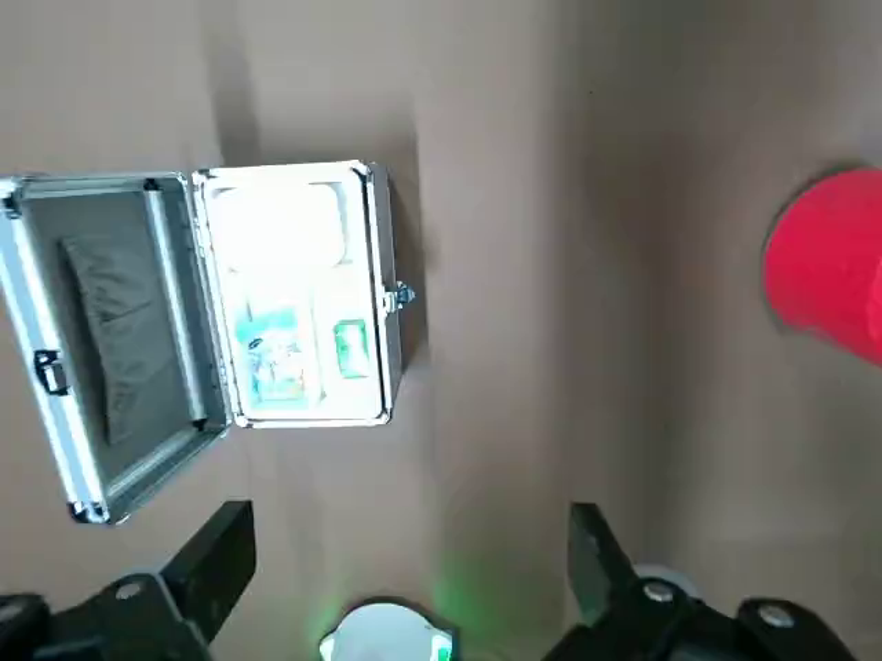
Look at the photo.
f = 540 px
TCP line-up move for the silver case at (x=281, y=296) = 6.1 inches to the left, 1.7 inches up
